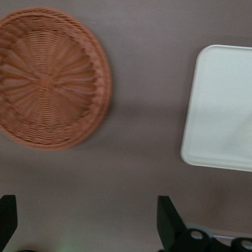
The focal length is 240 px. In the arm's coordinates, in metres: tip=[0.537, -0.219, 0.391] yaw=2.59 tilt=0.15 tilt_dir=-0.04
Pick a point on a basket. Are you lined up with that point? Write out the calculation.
Basket: at (43, 77)
Going straight down, the gripper lands at: (122, 104)
Error right in the image ≈ -0.173 m
Error up in the image ≈ 0.062 m
Image right, in the arm's axes = (cos(yaw), sin(yaw)) = (cos(2.59), sin(2.59)) = (-0.852, 0.524)
Image up, in the arm's axes = (-sin(yaw), cos(yaw)) = (-0.524, -0.852)
Move = error right × image right + error up × image up = -0.173 × (-0.852, 0.524) + 0.062 × (-0.524, -0.852) = (0.115, -0.143) m
New position = tip + move = (0.537, -0.219) + (0.115, -0.143) = (0.652, -0.362) m
Distance to move = √(0.115² + (-0.143)²) = 0.184 m
Lined up (within 0.02 m)? 0.184 ≥ 0.02, so no
